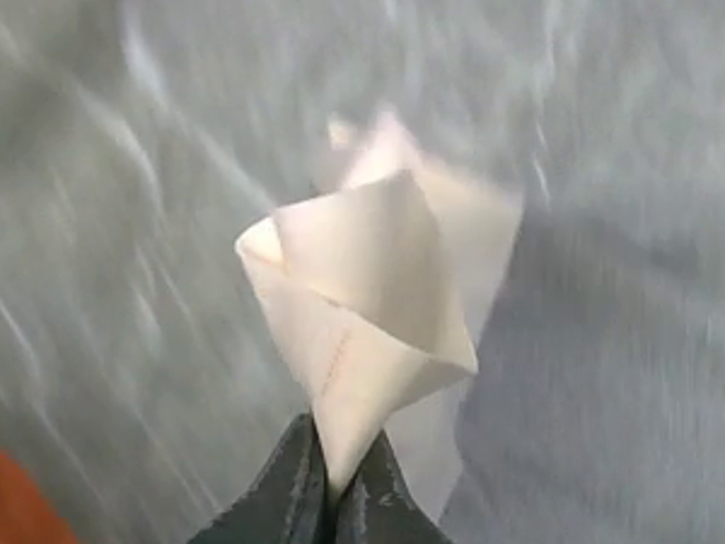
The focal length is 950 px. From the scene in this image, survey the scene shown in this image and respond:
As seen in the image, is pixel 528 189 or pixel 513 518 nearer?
pixel 513 518

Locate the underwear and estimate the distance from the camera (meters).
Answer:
(368, 288), 0.141 meters

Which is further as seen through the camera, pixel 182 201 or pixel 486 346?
pixel 182 201

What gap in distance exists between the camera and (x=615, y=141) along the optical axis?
0.34 meters

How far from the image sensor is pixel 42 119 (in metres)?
0.39

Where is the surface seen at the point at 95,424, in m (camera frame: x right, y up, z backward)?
(-0.090, -0.052, -0.318)

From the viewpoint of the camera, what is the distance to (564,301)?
311mm

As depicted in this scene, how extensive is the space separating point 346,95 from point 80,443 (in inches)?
6.38

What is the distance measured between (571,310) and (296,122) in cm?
13.1

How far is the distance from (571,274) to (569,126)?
61 millimetres

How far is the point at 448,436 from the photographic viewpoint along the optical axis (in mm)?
294

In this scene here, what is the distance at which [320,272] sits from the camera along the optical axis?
14.2cm

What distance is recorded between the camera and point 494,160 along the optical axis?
343mm

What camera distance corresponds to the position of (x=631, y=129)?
0.34m

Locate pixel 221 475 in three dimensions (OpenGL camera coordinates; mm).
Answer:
(-45, -65, -302)

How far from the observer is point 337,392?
0.441ft

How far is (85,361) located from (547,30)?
212mm
